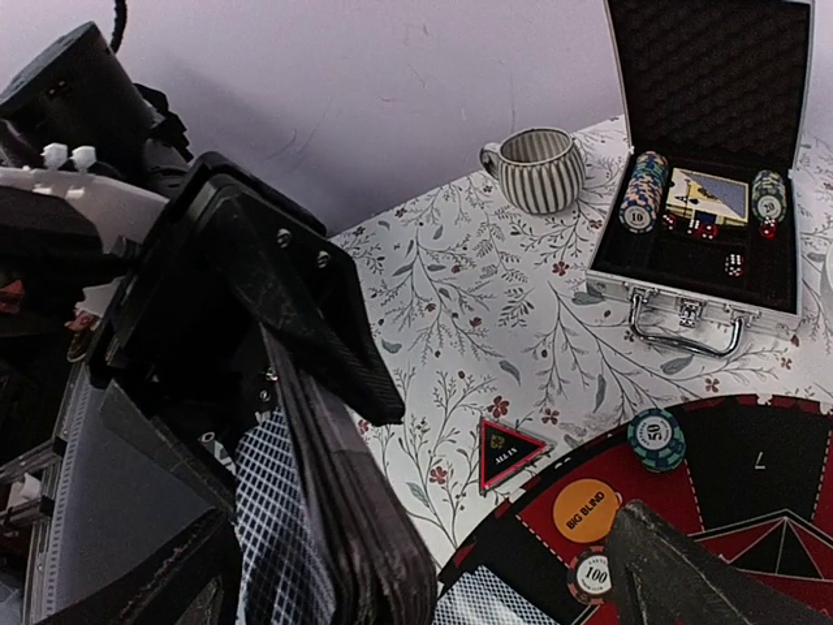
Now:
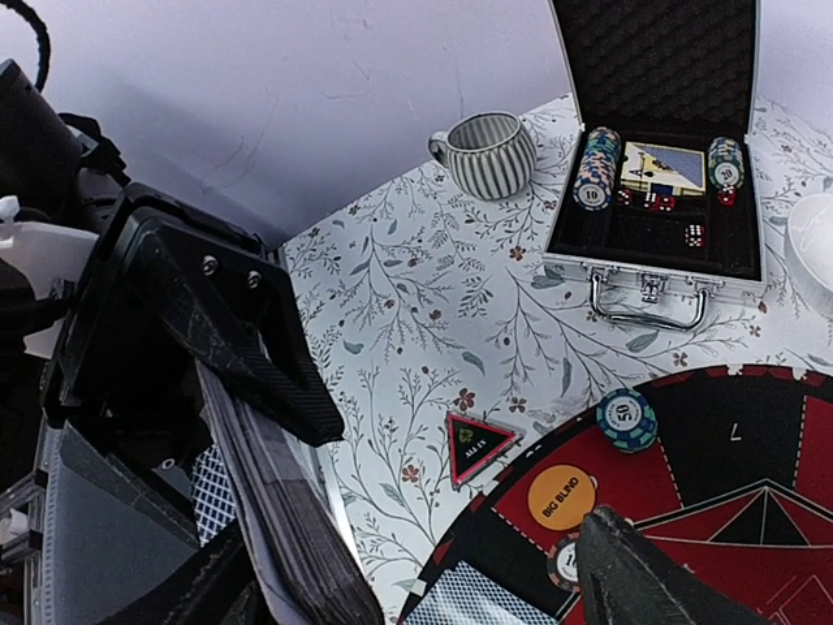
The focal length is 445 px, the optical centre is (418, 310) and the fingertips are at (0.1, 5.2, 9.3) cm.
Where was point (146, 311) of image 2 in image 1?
[212, 277]
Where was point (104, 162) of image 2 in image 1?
[171, 135]
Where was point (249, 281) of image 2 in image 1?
[318, 261]
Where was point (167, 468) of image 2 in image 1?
[206, 441]
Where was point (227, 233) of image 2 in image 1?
[298, 213]
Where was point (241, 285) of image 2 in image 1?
[310, 263]
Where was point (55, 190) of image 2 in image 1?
[122, 154]
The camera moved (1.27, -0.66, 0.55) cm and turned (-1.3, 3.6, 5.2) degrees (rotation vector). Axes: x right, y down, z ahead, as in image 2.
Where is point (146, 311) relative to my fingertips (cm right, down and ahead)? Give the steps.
In image 1: (212, 277)
Lens distortion: too large to triangulate
Estimated depth ≈ 12.9 cm
Right of the camera ≈ -9.1 cm
Down from the camera ≈ 0.1 cm
From the fingertips = (right, down, depth) − fingertips = (-9.1, 0.1, 12.9) − (0.1, 5.2, 9.3) = (-9.2, -5.1, 3.6) cm
Would closing now pinch that exact spot? no
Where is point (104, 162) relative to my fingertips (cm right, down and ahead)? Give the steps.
In image 1: (171, 135)
Lens distortion: too large to triangulate
Estimated depth ≈ 20.1 cm
Right of the camera ≈ -18.0 cm
Down from the camera ≈ -8.5 cm
From the fingertips = (right, down, depth) − fingertips = (-18.0, -8.5, 20.1) − (0.1, 5.2, 9.3) = (-18.1, -13.7, 10.8) cm
Would closing now pinch that exact spot? no
